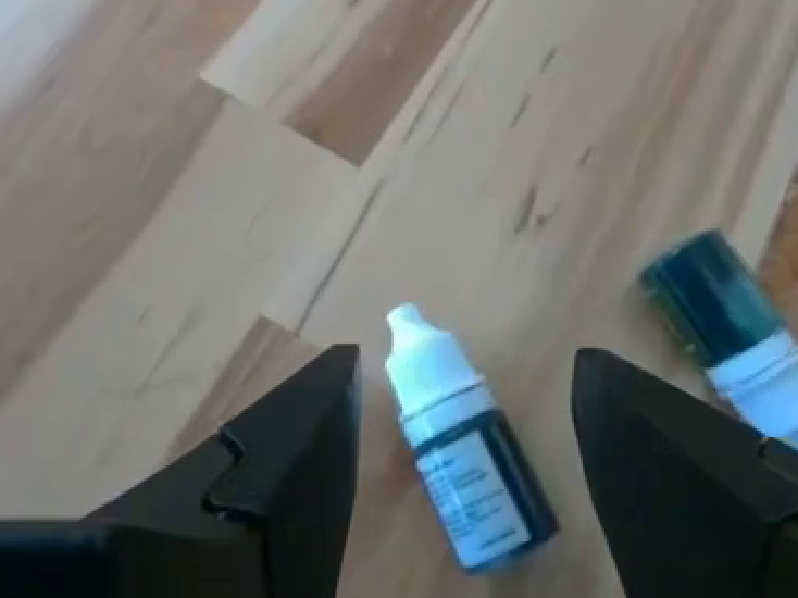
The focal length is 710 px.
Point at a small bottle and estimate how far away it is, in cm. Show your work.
Location: (492, 507)
Edges: (399, 307), (515, 557)
Apparent span = √((515 − 399)² + (557 − 307)²) = 276 px
Physical span ≈ 4.9 cm
Depth = focal length × physical span / apparent span = 710 × 4.9 / 276 = 12.6 cm
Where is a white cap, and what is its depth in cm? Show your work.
Location: (431, 370)
Edges: (388, 369), (455, 337)
Apparent span = √((455 − 388)² + (369 − 337)²) = 74 px
Physical span ≈ 1.4 cm
Depth = focal length × physical span / apparent span = 710 × 1.4 / 74 = 13.4 cm
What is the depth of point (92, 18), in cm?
16.4
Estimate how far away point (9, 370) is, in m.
0.135
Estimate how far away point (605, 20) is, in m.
0.178
